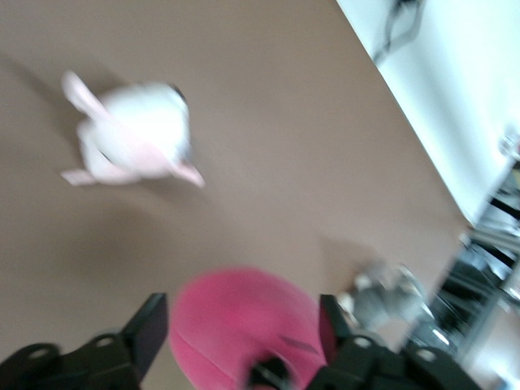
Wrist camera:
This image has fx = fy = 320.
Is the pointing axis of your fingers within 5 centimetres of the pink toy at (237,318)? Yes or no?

Yes

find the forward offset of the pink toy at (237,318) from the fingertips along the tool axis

Approx. 4.3 centimetres

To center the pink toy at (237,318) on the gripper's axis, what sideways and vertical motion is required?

Left 0.6 centimetres; down 2.2 centimetres

